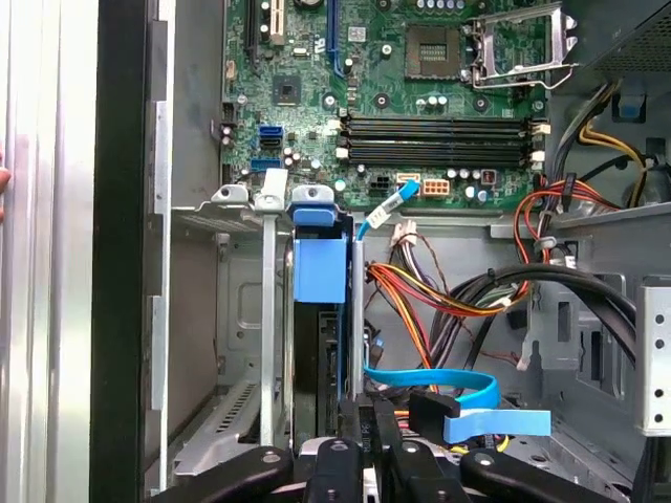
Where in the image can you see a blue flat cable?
[464,401]

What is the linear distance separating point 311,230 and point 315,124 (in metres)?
0.162

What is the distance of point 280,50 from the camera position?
311mm

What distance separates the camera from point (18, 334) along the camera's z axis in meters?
0.330

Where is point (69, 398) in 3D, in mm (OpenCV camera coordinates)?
(-214, 114, 330)

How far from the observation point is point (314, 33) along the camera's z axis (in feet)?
1.024

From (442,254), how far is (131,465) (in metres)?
0.245

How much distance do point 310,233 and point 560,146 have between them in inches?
9.03

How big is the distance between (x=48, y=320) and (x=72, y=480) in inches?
5.14

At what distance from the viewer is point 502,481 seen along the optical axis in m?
0.097

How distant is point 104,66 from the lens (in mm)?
155

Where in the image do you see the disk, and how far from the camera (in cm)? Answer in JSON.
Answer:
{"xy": [320, 304], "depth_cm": 17.4}

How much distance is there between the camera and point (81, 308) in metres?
0.330

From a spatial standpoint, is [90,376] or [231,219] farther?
[231,219]

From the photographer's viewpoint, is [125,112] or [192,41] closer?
[125,112]

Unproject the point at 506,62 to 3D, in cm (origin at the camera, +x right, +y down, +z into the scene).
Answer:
(13.0, -14.7, 31.1)

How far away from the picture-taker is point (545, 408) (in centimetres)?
30.9

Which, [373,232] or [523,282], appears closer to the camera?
[523,282]

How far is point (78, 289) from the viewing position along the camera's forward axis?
1.084 feet
